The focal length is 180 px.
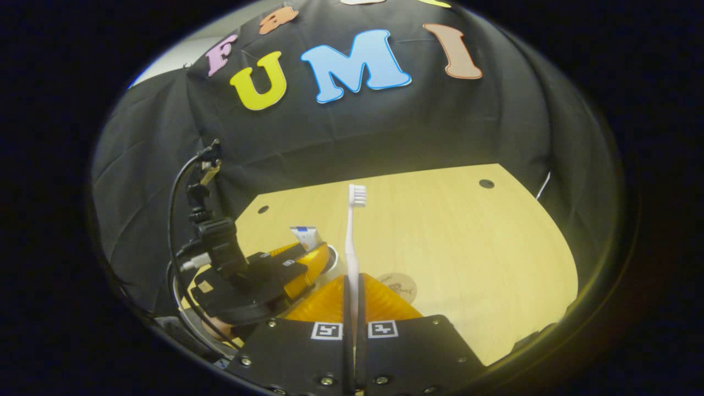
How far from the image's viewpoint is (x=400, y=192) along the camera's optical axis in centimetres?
52.5

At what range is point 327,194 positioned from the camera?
622 millimetres

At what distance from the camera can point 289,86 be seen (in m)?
0.511

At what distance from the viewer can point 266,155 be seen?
0.718 m

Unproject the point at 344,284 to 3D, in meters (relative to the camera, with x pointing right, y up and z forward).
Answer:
(-0.006, -0.070, 0.120)

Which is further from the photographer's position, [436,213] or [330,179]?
[330,179]

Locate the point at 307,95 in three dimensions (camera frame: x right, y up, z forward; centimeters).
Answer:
(-17.1, 45.5, 53.0)

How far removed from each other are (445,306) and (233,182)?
3.506 ft

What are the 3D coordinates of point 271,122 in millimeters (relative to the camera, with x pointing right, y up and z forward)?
(-344, 387, 621)

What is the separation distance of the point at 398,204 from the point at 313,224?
249 mm

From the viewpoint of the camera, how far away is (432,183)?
1.716ft

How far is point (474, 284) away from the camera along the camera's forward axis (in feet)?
0.723

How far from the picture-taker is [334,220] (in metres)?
0.487

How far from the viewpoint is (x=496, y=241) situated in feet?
0.902

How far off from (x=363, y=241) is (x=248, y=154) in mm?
730

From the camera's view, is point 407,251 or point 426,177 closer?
point 407,251

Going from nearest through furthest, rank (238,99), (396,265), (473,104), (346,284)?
(346,284) < (396,265) < (473,104) < (238,99)

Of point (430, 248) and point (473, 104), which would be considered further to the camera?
point (473, 104)

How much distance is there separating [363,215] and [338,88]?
496 mm

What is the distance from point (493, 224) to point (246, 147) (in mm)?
996

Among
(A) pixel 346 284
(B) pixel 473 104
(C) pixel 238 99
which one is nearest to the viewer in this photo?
(A) pixel 346 284

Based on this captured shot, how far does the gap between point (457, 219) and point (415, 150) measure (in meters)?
0.330

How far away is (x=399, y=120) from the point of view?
51.4 cm
